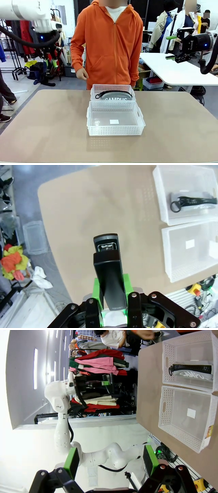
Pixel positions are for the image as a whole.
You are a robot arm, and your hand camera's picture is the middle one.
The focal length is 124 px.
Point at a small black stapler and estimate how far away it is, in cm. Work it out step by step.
Location: (107, 273)
Edges: (96, 274), (122, 270)
Apparent size = sqrt((122 - 96)^2 + (274 - 270)^2) = 26 px
Real size: about 2.6 cm
Depth = focal length * real size / apparent size = 124 * 2.6 / 26 = 12.4 cm
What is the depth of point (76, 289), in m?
0.511
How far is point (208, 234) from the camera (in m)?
0.447
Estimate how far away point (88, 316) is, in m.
0.091
